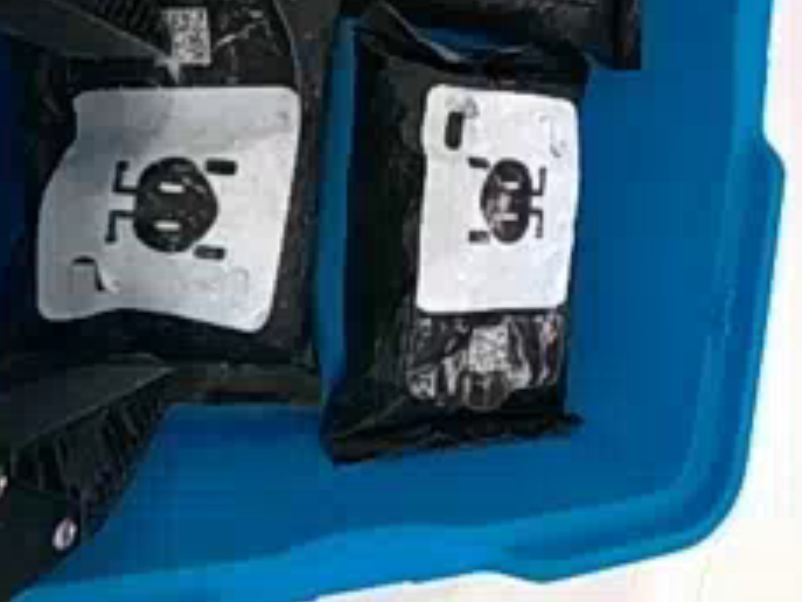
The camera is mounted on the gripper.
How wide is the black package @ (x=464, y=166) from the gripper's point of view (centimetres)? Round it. 7cm
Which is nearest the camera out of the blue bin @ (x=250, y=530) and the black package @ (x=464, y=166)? The blue bin
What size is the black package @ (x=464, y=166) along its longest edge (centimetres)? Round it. 11cm
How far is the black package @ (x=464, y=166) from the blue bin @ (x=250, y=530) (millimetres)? 107mm
